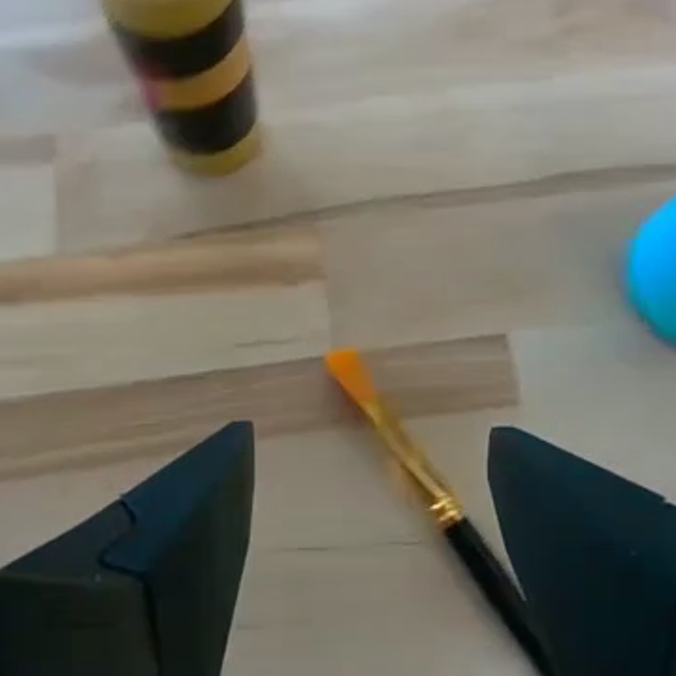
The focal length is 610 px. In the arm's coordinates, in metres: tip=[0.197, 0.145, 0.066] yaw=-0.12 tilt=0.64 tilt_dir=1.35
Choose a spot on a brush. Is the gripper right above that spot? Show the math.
Brush: pixel (417, 477)
Where the gripper would land: (337, 476)
Error right in the image ≈ 0.023 m
Error up in the image ≈ 0.000 m
Image right, in the arm's axes = (cos(yaw), sin(yaw)) = (cos(-0.12), sin(-0.12)) = (0.993, -0.120)
Image up, in the arm's axes = (-sin(yaw), cos(yaw)) = (0.120, 0.993)
Move = error right * image right + error up * image up = 0.023 * (0.993, -0.120) + 0.000 * (0.120, 0.993) = (0.023, -0.003) m
New position = tip + move = (0.197, 0.145) + (0.023, -0.003) = (0.220, 0.142) m
Distance to move = sqrt(0.023^2 + (-0.003)^2) = 0.023 m
Lined up (within 0.02 m)? 0.023 >= 0.02, so no
